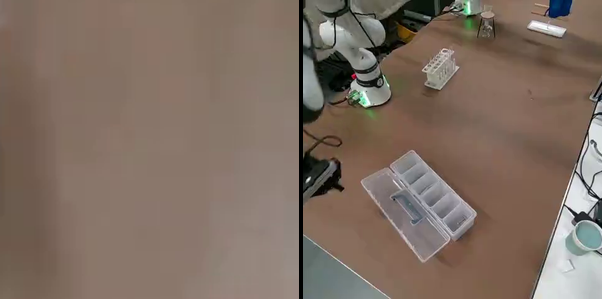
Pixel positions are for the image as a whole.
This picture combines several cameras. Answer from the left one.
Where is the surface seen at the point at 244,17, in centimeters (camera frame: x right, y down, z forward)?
(4.9, -7.0, 35.2)

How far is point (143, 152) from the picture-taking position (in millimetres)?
347

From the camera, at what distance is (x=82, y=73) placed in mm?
355

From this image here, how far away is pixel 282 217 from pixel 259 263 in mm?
28

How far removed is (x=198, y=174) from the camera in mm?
344

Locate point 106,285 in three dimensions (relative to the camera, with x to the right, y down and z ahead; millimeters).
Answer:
(-25, 78, 340)

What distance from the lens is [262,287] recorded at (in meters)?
0.334

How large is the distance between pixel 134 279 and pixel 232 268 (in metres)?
0.054

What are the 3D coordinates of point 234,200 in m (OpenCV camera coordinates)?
(0.045, 0.029, 0.341)

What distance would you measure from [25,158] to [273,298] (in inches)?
6.28

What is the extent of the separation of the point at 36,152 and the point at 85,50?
0.065 meters

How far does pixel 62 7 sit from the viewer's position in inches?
14.18

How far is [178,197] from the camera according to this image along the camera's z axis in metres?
0.343

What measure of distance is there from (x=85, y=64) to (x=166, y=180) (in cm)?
8.2

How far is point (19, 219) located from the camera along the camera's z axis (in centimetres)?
34.8

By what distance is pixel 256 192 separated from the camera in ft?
1.116

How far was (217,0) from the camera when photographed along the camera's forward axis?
354mm
